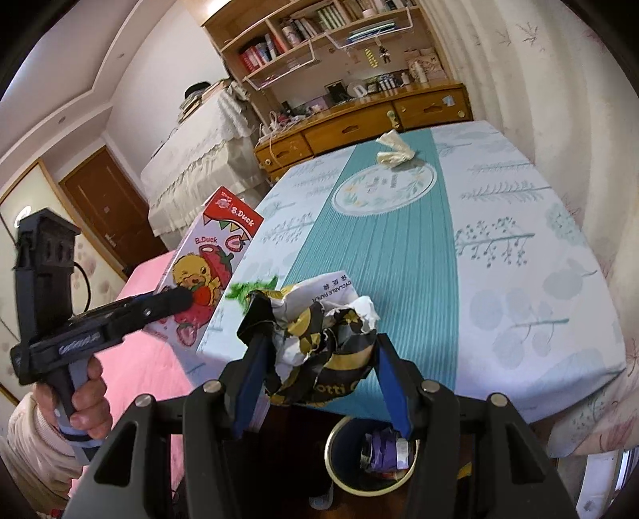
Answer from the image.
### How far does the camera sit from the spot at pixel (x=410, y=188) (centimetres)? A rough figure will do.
Approximately 36 centimetres

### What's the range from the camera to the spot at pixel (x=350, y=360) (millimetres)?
Approximately 103 millimetres

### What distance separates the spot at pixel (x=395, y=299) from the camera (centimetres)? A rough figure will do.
Approximately 24 centimetres

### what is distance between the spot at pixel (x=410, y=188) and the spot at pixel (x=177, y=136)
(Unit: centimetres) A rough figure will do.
Approximately 189 centimetres

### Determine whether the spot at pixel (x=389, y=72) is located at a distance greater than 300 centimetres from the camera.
No

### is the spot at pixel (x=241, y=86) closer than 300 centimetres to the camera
Yes

